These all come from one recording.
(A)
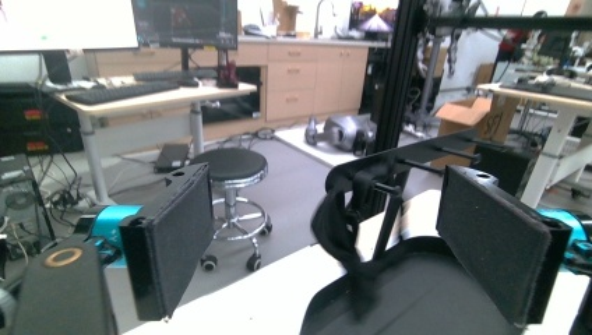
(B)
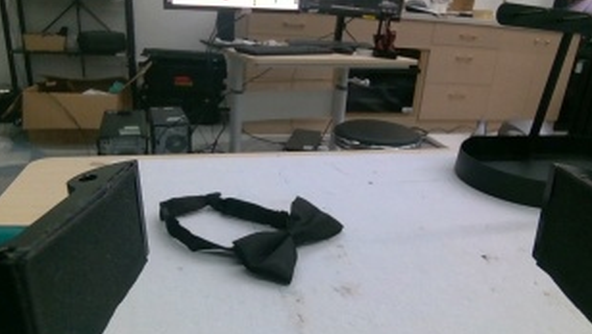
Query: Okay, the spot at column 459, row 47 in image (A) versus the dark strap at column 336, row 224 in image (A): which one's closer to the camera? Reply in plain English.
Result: The dark strap at column 336, row 224 in image (A).
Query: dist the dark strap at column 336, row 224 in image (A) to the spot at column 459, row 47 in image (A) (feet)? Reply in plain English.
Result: Somewhere around 14.5 feet.
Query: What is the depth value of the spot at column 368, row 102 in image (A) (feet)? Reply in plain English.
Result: 12.0 feet.
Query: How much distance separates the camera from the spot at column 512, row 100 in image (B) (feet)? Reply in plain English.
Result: Depth: 10.7 feet.
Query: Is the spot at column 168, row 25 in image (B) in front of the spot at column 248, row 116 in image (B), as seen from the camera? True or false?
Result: false
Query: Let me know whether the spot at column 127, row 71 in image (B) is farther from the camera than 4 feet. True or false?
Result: true
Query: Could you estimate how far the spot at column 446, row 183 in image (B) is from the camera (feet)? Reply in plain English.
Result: About 1.6 feet from the camera.
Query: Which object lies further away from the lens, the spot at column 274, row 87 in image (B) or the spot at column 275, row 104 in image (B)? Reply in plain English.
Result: The spot at column 274, row 87 in image (B) lies farther out.
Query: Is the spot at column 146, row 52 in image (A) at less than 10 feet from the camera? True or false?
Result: true
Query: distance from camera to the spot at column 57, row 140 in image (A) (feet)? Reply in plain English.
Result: Depth: 6.9 feet.
